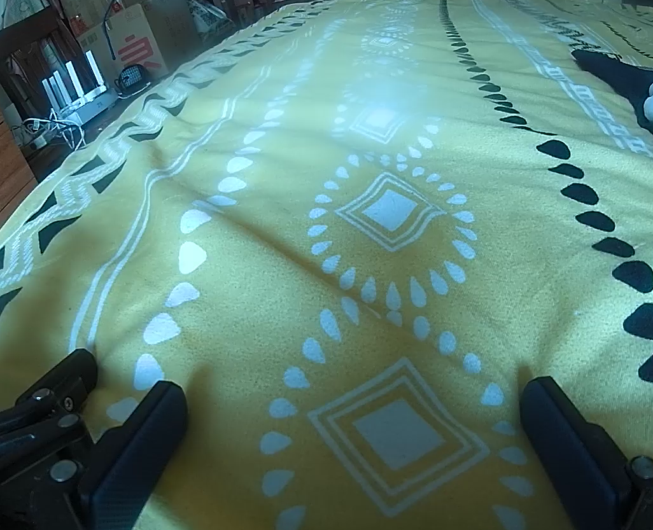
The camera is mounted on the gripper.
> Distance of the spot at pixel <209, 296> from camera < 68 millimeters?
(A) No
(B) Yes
(A) No
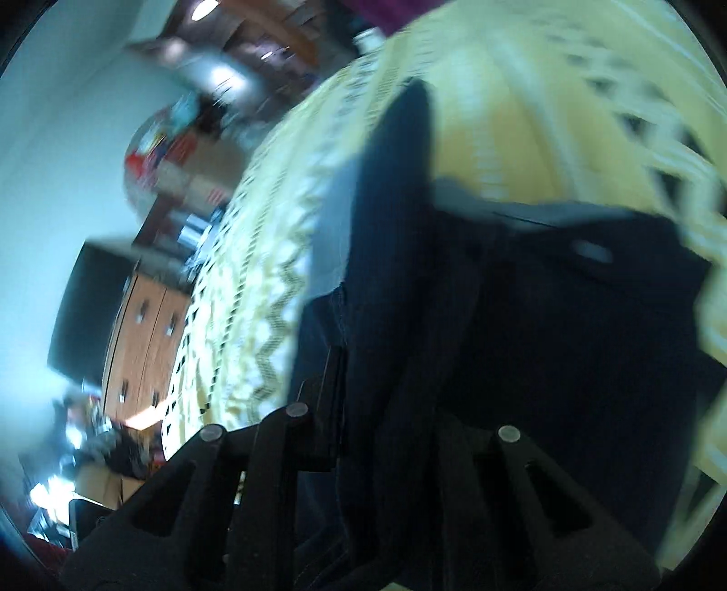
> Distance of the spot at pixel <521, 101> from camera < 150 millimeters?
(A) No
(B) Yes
(A) No
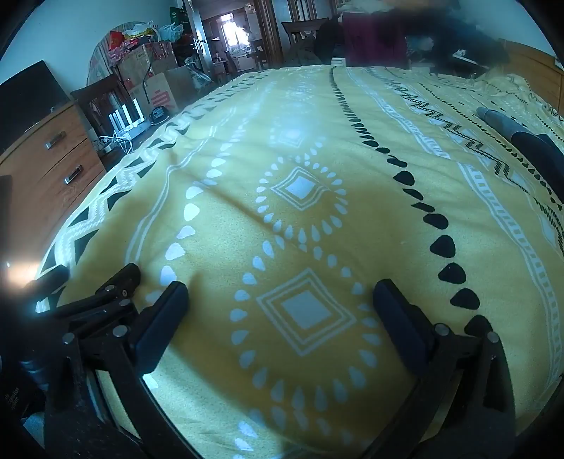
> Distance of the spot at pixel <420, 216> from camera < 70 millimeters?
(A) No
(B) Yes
(A) No
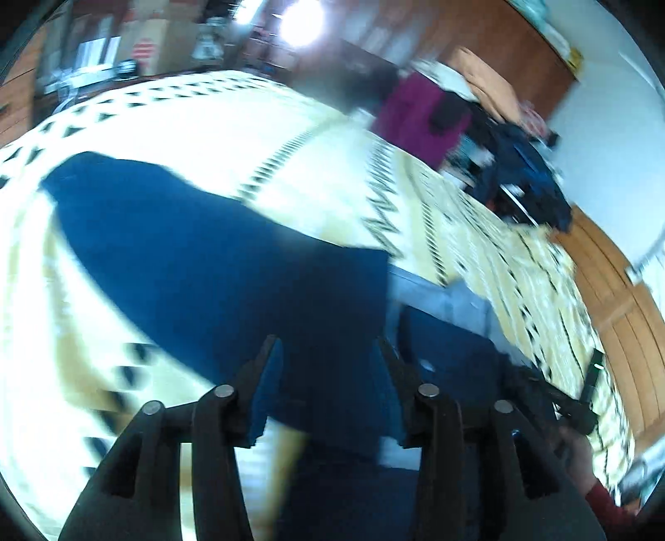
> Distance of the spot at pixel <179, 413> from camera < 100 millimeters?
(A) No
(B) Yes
(B) Yes
